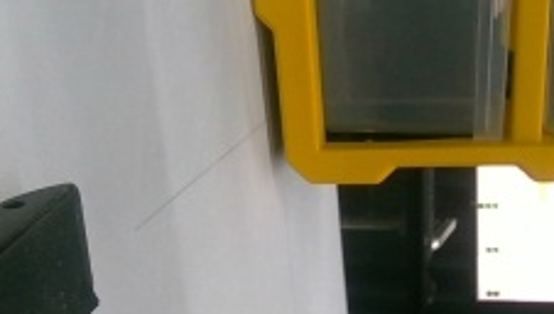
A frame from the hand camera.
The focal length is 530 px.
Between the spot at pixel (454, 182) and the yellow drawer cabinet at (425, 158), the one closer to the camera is the yellow drawer cabinet at (425, 158).
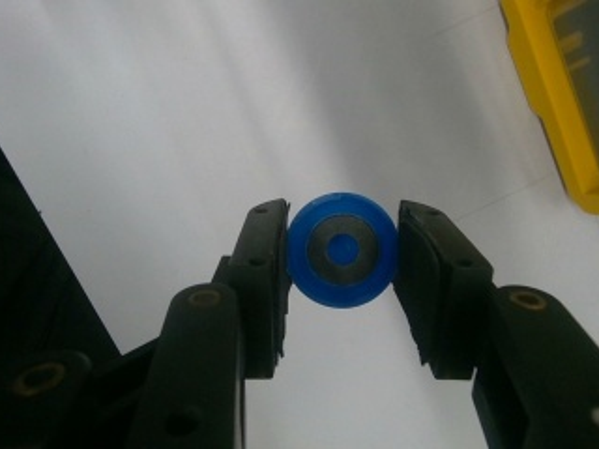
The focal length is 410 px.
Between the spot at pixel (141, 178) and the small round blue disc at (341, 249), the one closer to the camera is the small round blue disc at (341, 249).
